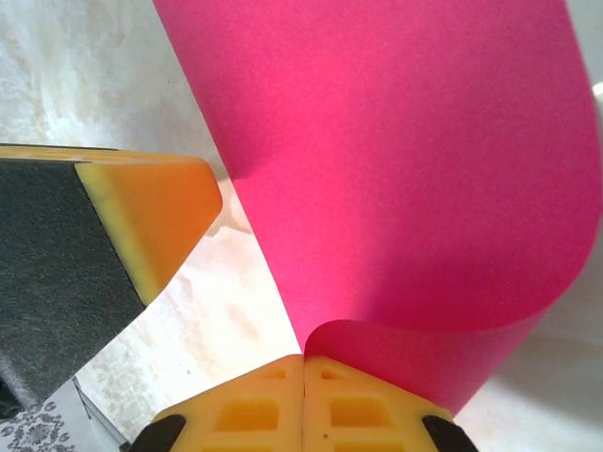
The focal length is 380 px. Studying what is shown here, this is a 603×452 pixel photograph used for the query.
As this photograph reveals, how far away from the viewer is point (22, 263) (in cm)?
6.8

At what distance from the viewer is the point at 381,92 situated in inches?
3.19

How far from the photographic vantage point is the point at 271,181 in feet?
0.373

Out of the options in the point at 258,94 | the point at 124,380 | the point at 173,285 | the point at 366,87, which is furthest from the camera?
the point at 124,380

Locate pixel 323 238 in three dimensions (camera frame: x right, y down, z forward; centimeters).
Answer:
(0.6, 0.4, 10.6)

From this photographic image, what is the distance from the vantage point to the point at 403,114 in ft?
0.259

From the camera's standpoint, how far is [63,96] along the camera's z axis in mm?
211

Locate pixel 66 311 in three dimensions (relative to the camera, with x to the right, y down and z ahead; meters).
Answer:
(-0.045, 0.016, 0.072)

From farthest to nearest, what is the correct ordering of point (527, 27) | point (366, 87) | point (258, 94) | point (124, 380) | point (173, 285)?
1. point (124, 380)
2. point (173, 285)
3. point (258, 94)
4. point (366, 87)
5. point (527, 27)

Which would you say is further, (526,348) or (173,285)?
(173,285)

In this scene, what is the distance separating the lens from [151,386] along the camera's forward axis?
27.5 cm

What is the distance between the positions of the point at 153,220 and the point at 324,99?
4.9 centimetres

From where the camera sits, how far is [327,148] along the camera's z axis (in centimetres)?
9.5

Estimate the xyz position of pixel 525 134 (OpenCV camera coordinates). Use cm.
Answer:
(3.9, -1.6, 6.5)

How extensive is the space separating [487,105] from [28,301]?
9.0cm

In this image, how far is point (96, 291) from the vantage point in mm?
76

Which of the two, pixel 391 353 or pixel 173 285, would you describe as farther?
pixel 173 285

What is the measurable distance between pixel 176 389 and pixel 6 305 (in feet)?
0.637

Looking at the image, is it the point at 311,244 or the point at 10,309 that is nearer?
the point at 10,309

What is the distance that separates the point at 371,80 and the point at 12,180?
0.236 feet

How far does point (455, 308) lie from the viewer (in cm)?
8.4

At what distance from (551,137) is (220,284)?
126 mm

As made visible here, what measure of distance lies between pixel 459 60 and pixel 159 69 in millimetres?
109
